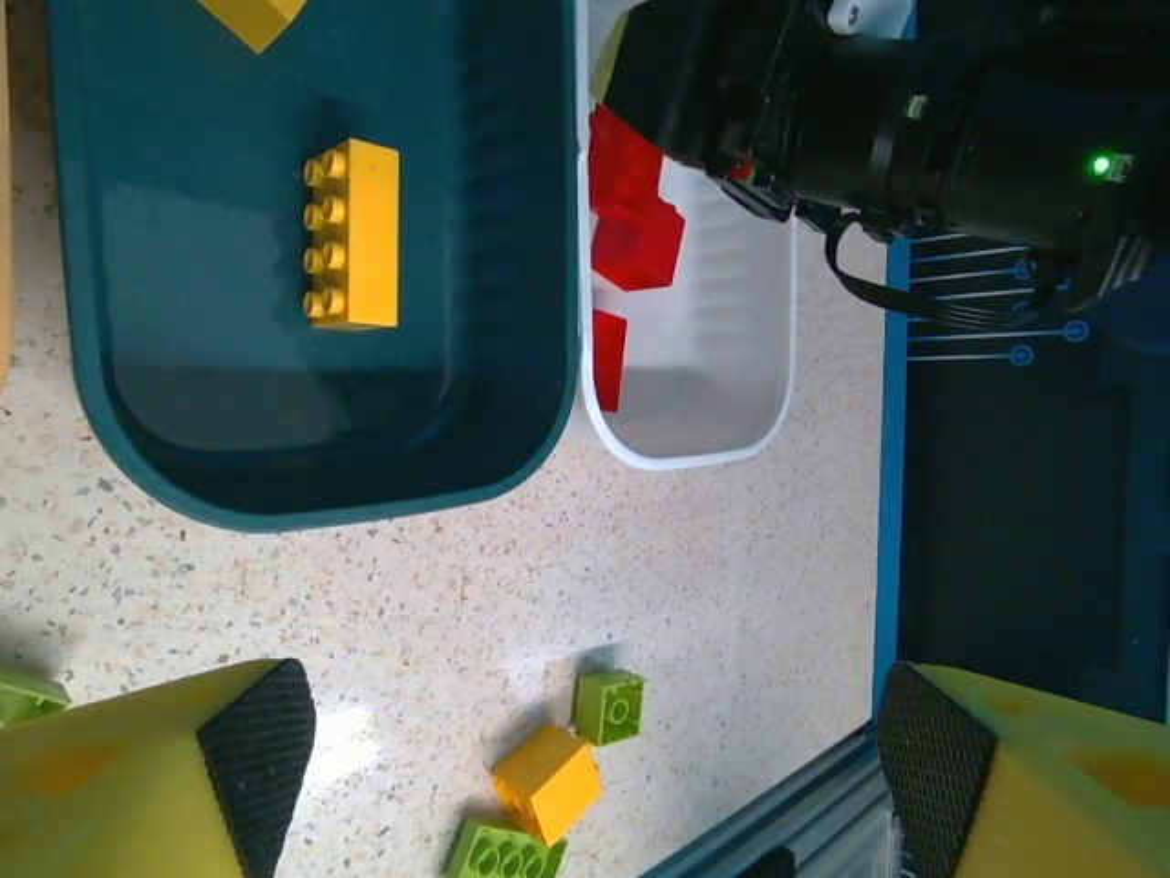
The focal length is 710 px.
If this photo were flipped vertically, which side would the yellow-orange lego at (x=351, y=214) be on, left or right? Left.
If the dark teal tray at (x=262, y=421) were pushed to the left in the image, would it end up nearer the photo's centre? No.
To get the yellow-orange lego at (x=351, y=214) more centred, should the arm rotate the camera a bit right? No.
